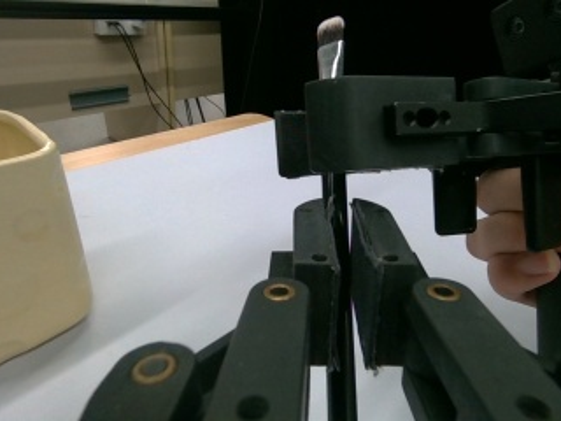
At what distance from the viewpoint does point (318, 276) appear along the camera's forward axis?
75 mm

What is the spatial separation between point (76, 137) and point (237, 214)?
6.562ft

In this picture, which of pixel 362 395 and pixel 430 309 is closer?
pixel 430 309

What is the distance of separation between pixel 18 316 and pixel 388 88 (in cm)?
20.1

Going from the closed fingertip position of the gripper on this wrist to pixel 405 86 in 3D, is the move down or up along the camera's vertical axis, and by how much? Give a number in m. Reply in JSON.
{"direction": "up", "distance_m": 0.039}

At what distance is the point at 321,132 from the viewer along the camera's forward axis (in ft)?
0.317

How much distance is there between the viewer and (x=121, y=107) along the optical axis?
1.460 m

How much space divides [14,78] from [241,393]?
146.0 centimetres

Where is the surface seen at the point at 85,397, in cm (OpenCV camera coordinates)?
(-9.6, 9.2, 19.0)

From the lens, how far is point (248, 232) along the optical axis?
1.056 ft

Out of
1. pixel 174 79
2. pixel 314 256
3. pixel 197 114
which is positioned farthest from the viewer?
pixel 197 114

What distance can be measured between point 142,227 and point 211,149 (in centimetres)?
17.5

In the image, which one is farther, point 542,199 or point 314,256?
point 542,199

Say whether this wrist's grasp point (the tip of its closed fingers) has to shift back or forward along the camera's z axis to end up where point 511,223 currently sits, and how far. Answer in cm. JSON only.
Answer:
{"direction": "forward", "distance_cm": 3.3}

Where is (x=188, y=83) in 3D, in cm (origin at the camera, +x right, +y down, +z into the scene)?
(-37.6, -52.3, 158.4)

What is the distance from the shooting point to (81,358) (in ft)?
0.687

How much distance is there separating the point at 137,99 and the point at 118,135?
0.552 meters

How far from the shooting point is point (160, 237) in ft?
1.010

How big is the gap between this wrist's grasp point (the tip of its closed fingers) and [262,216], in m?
0.234

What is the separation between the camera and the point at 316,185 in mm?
407

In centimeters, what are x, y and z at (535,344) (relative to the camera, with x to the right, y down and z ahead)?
(16.1, 8.5, 23.1)

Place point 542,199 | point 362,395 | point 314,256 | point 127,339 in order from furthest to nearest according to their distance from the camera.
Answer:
point 127,339
point 362,395
point 542,199
point 314,256

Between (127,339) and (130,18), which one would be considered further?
(130,18)

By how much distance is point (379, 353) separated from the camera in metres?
0.081

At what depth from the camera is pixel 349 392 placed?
0.081 meters

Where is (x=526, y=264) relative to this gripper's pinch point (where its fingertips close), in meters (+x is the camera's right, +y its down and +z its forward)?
(0.083, 0.014, 0.034)

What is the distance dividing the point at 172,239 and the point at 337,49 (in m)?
0.232
